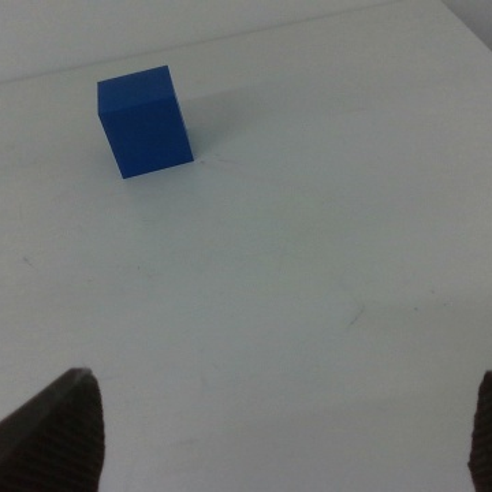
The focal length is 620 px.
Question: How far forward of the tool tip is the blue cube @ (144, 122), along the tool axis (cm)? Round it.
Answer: approx. 31 centimeters

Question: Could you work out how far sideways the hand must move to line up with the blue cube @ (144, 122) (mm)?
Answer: left: 81 millimeters

